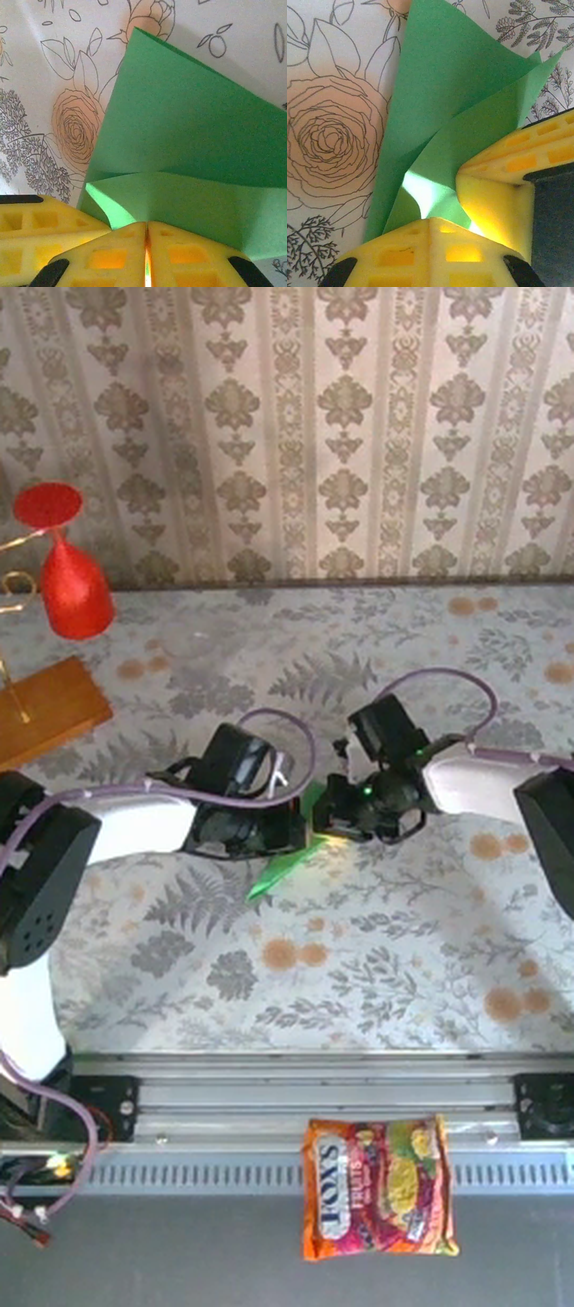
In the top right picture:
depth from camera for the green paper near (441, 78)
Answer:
roughly 8.8 cm
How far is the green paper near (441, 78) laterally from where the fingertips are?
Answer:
0.4 cm right
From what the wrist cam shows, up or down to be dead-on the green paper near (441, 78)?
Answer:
up
